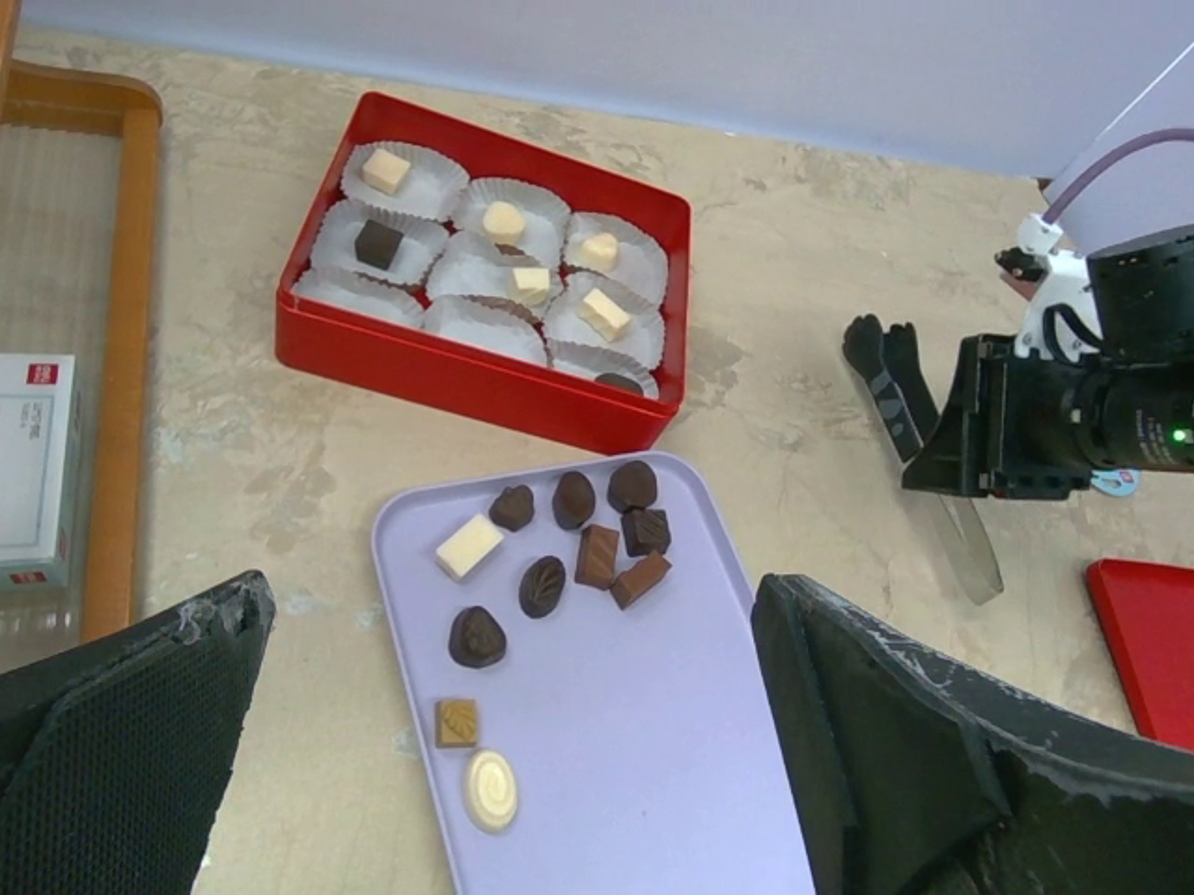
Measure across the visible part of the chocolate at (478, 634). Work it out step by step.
True size ~ 3.2 cm
Edge pixels: (478, 606), (478, 668)
Apparent size = 668 - 606 = 62 px
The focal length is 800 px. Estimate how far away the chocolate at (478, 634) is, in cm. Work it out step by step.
Distance = focal length * true size / apparent size = 800 * 3.2 / 62 = 41.3 cm
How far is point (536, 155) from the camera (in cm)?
58.0
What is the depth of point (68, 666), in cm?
9.6
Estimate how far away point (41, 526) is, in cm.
34.9
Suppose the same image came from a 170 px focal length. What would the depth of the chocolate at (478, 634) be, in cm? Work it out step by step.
Distance = focal length * true size / apparent size = 170 * 3.2 / 62 = 8.8 cm
